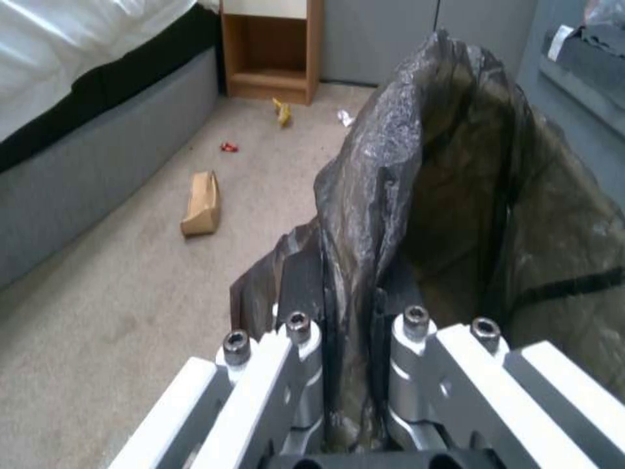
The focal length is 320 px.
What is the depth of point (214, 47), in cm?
136.0
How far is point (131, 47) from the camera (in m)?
0.849
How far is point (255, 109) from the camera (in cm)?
143.1
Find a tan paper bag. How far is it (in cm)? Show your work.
Location: (202, 203)
Opposite edges: (198, 235), (206, 171)
Span in pixels = √((206 - 198)² + (235 - 171)²) = 64 px
Real span ≈ 17.7 cm
Distance = focal length · real span / span in pixels = 320 · 17.7 / 64 = 88.5 cm
